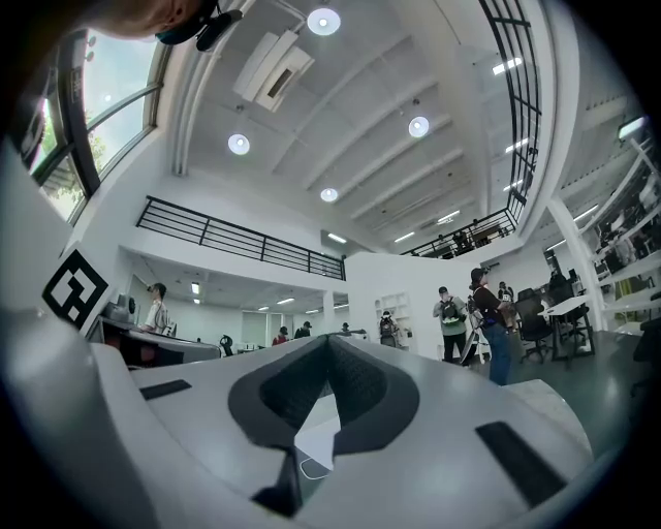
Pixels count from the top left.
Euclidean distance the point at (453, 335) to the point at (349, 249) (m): 6.09
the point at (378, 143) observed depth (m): 4.03
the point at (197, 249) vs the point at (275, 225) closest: point at (197, 249)
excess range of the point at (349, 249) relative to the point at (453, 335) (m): 5.57
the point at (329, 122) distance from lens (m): 3.41
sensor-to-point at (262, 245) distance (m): 3.72
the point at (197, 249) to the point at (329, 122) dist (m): 4.48
